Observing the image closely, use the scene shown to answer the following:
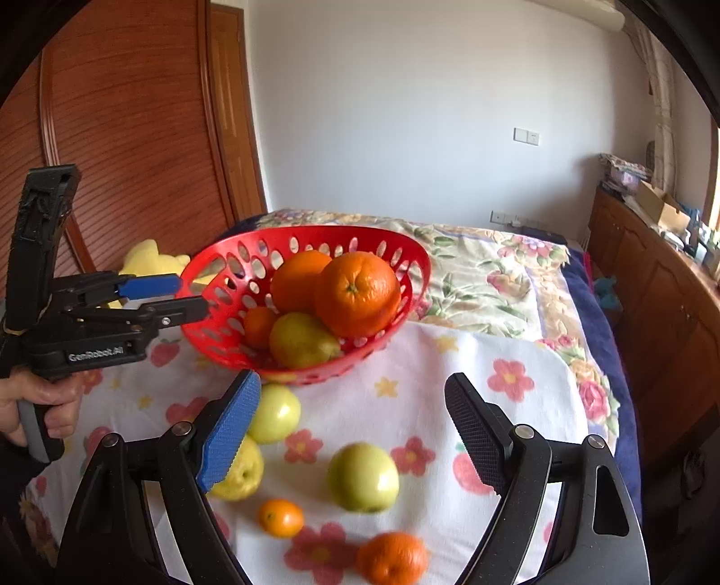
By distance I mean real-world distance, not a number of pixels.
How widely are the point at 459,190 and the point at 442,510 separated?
1.850 m

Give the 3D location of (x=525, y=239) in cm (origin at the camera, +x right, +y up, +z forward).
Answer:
(70.8, 24.0, 96.3)

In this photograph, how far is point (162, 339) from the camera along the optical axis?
313 millimetres

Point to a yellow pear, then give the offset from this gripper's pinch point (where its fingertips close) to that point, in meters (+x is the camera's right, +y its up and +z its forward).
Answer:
(302, 340), offset (-0.045, 0.000, 0.107)

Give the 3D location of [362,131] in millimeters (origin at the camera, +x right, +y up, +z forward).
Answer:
(59, 1121, 1622)

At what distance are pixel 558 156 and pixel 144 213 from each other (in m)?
2.154

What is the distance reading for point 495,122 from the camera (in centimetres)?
127.6

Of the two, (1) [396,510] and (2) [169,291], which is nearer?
(1) [396,510]

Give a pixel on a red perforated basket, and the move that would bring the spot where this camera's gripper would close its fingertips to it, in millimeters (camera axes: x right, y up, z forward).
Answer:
(405, 257), offset (52, 78, 147)

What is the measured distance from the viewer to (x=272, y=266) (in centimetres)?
34.1

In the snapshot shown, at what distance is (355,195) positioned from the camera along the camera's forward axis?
1.946 meters

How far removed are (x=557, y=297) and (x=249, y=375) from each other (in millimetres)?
942

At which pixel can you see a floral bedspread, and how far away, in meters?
[486,275], 0.847 meters

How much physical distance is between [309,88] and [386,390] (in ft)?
6.612

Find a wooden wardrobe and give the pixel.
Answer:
(135, 135)

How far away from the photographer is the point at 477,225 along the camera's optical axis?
1.752 m

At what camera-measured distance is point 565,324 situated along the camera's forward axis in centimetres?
63.2

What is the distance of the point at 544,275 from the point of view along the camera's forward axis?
2.693 feet

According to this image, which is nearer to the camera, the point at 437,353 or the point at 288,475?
the point at 288,475

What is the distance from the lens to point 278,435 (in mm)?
194
